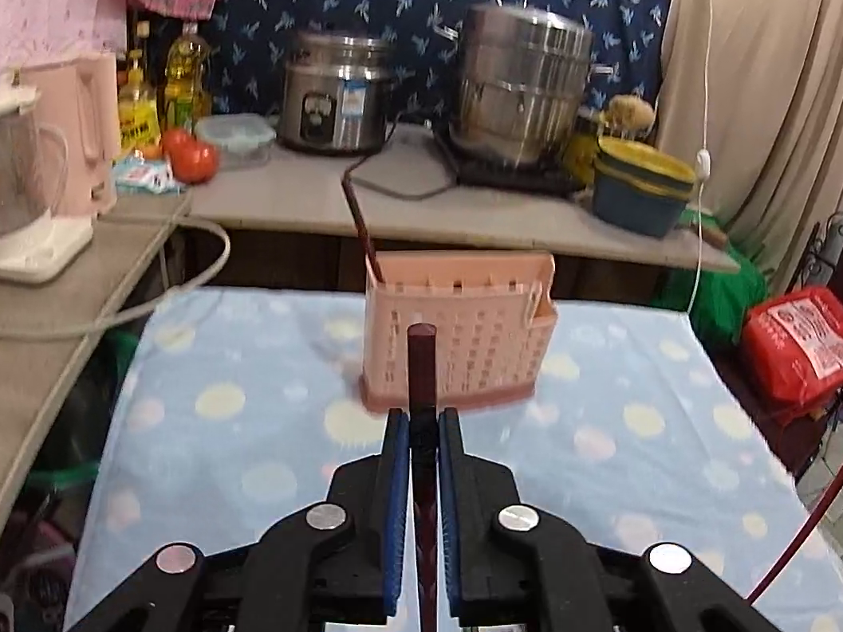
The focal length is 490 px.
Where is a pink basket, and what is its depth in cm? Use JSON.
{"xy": [490, 311], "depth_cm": 42.9}
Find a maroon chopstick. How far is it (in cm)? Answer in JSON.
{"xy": [423, 429], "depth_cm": 11.4}
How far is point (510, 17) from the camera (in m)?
0.800
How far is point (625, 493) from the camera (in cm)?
41.1
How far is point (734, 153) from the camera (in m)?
1.144
